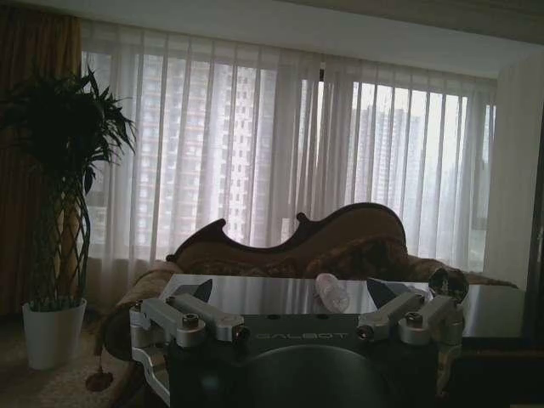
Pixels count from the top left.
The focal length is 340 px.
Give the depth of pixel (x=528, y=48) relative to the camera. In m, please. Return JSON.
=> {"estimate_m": 2.304}
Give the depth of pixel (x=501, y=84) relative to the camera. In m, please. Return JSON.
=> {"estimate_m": 2.616}
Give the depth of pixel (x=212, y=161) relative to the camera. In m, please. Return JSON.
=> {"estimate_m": 2.786}
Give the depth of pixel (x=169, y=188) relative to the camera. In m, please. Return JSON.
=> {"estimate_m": 2.737}
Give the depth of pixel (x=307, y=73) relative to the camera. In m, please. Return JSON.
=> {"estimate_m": 2.899}
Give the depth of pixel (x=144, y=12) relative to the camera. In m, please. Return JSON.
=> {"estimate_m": 2.290}
